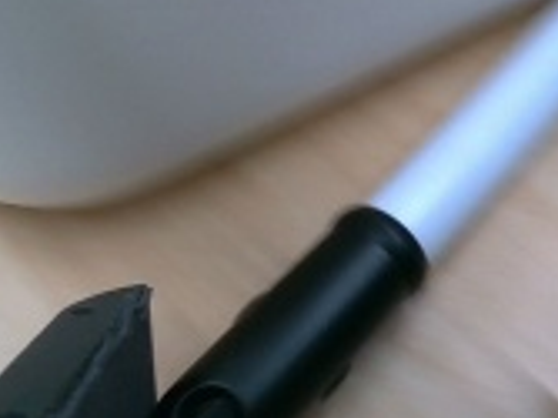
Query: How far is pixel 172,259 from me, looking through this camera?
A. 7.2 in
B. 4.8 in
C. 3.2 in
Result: B
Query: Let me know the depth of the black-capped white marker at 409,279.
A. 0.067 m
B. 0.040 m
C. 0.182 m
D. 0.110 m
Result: D
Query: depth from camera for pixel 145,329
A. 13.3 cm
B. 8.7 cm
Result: B
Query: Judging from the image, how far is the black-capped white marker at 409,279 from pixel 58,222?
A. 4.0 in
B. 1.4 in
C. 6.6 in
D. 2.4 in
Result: D
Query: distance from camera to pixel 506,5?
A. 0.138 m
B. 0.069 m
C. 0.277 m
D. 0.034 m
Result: A
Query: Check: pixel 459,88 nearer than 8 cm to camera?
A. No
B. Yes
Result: A
